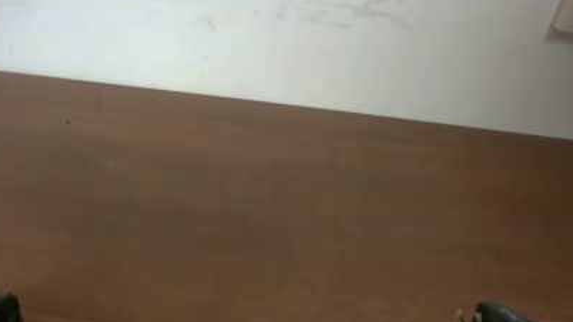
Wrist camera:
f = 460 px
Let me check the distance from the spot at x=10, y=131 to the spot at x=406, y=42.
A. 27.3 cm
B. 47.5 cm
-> B. 47.5 cm
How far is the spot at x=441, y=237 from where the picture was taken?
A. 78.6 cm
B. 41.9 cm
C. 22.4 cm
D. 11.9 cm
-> B. 41.9 cm
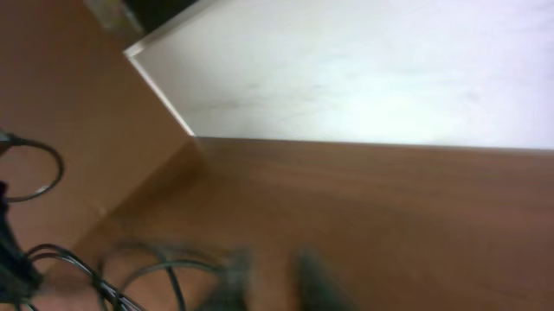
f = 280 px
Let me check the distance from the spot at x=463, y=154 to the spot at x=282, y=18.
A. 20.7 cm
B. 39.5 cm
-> B. 39.5 cm
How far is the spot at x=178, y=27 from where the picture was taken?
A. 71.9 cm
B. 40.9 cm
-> A. 71.9 cm
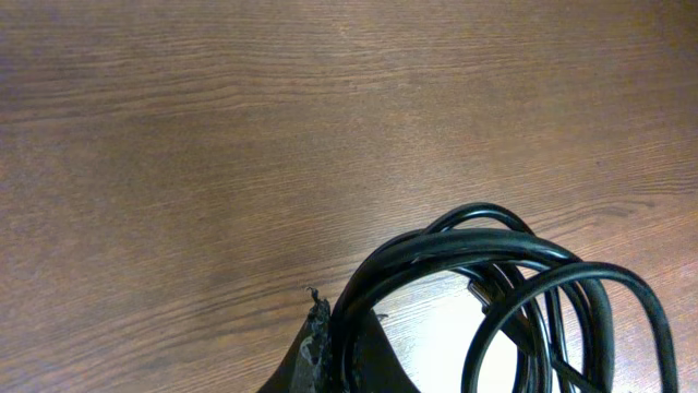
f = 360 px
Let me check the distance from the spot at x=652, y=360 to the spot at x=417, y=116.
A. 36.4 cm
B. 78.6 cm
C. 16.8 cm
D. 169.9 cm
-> A. 36.4 cm
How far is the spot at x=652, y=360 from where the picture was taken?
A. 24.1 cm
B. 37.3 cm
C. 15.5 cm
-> B. 37.3 cm
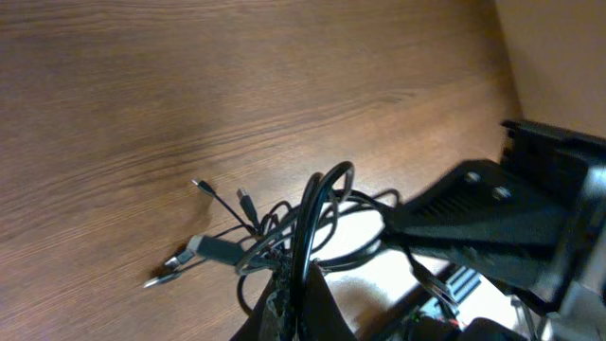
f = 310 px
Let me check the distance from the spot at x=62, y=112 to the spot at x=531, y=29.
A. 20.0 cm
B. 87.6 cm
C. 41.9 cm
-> B. 87.6 cm
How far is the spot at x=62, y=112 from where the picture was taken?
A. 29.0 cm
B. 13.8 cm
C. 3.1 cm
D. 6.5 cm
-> A. 29.0 cm
